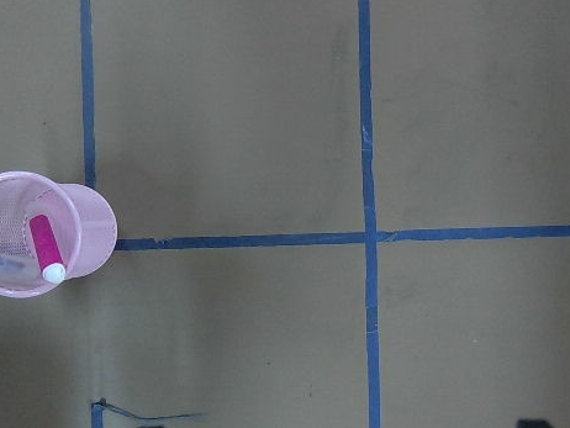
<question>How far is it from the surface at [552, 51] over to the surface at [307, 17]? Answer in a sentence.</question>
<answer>The distance separating the surface at [552, 51] and the surface at [307, 17] is roughly 21.7 centimetres.</answer>
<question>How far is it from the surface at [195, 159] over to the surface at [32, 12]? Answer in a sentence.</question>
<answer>The distance separating the surface at [195, 159] and the surface at [32, 12] is roughly 19.1 centimetres.</answer>
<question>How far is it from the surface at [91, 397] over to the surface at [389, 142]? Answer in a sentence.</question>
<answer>The distance separating the surface at [91, 397] and the surface at [389, 142] is roughly 34.7 centimetres.</answer>
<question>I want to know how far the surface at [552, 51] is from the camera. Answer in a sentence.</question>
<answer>From the viewpoint of this photo, the surface at [552, 51] is 50.5 centimetres away.</answer>
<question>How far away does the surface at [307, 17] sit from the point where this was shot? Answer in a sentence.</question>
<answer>The estimated depth of the surface at [307, 17] from the camera is 50.7 centimetres.</answer>
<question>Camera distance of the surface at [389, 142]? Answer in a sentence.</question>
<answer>In this image, the depth of the surface at [389, 142] is roughly 50.6 centimetres.</answer>
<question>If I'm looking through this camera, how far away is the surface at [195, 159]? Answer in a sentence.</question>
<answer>In camera coordinates, the surface at [195, 159] has a depth of 50.8 centimetres.</answer>
